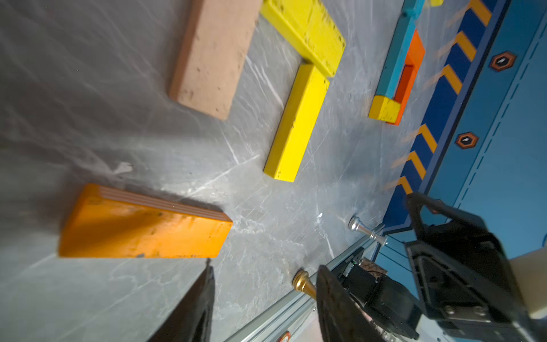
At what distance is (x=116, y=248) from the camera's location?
9.5cm

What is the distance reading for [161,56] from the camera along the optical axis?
0.09 metres

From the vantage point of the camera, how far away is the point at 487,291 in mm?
160

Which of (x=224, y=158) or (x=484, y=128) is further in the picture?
(x=484, y=128)

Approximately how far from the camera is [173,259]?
0.444ft

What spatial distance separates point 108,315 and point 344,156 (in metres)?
0.27

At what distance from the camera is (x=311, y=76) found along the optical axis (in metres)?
0.15

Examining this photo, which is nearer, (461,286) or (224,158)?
(224,158)

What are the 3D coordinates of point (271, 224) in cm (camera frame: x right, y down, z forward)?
(0.4, 5.6, 20.1)

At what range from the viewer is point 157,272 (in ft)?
0.42

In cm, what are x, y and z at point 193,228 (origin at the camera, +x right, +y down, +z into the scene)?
(-4.7, 3.6, 12.2)

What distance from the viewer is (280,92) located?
152mm

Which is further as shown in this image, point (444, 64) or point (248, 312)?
point (444, 64)

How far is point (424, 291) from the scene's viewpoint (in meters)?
0.19

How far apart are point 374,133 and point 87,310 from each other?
37.4cm

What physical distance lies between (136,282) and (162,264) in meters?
0.02

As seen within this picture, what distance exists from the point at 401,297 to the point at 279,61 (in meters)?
0.48

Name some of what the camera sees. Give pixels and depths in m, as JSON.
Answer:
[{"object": "loose orange block", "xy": [142, 228], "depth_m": 0.101}]
